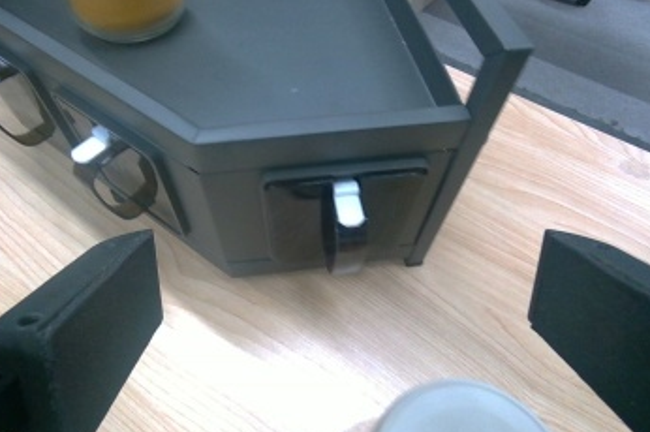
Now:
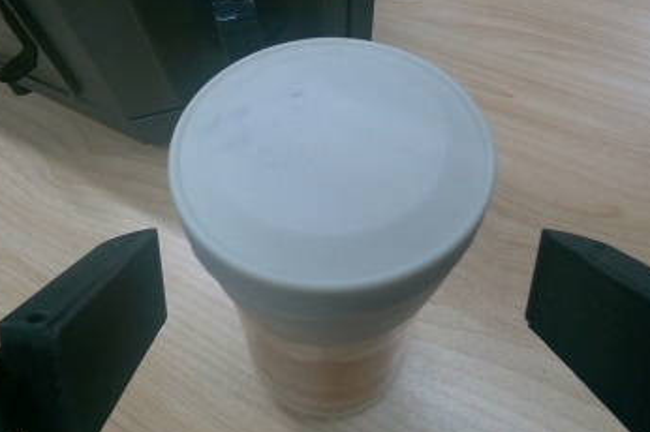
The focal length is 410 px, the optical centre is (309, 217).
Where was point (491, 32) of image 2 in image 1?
[531, 200]
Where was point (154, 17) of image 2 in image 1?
[278, 211]
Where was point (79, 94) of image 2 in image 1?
[188, 233]
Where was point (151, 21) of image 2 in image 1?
[274, 213]
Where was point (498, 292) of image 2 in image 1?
out of view
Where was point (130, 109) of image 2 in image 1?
[230, 256]
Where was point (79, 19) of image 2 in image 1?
[218, 206]
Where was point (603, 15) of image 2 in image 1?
[628, 197]
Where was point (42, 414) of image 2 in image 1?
on the gripper
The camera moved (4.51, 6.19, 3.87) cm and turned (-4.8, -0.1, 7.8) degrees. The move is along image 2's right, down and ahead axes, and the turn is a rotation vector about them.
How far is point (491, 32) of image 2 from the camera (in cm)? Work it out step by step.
Same point in image 1: (531, 200)
Lens distortion: small
Without the rotation = (531, 200) rotated by (4.8, 0.1, -7.8) degrees = (527, 135)
Parallax in y = 135 - 32 = 103 px
Pixels from centre = 135 - 217 = -82 px
Depth = (focal length * move down - pixels from centre * move ahead) / parallax = (410 * 6.19 - (-82) * 3.87) / 103 = (2537.9 - (-317.34)) / 103 = 2855.24 / 103 = 27.7 cm
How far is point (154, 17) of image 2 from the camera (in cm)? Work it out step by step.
Same point in image 1: (278, 211)
Lens distortion: small
Without the rotation = (278, 211) rotated by (4.8, 0.1, -7.8) degrees = (276, 181)
Parallax in y = 181 - 17 = 164 px
Pixels from centre = 181 - 217 = -36 px
Depth = (focal length * move down - pixels from centre * move ahead) / parallax = (410 * 6.19 - (-36) * 3.87) / 164 = (2537.9 - (-139.32)) / 164 = 2677.22 / 164 = 16.3 cm
